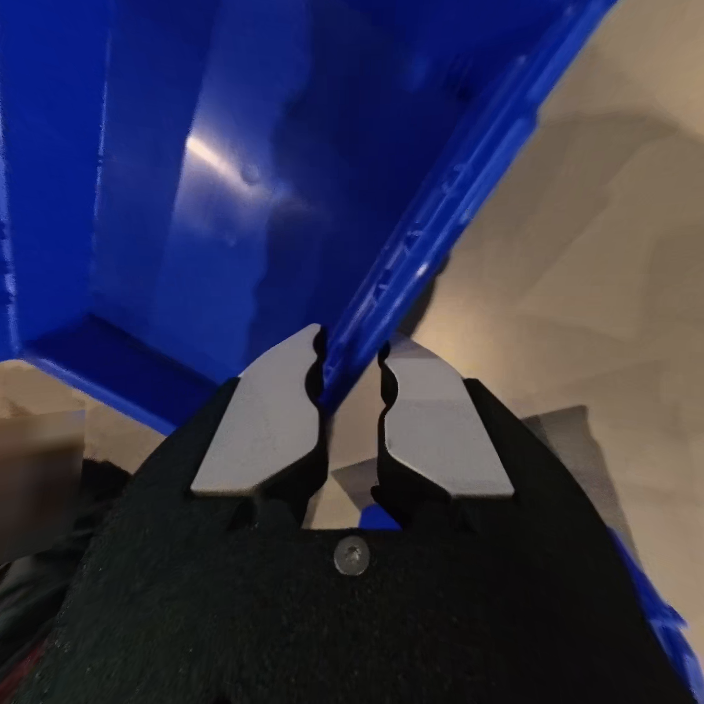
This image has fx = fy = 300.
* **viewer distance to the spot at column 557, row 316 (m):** 0.186
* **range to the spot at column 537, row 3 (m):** 0.080
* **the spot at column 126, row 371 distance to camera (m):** 0.242
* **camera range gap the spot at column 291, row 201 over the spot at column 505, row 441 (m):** 0.109
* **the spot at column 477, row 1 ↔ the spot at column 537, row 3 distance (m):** 0.025
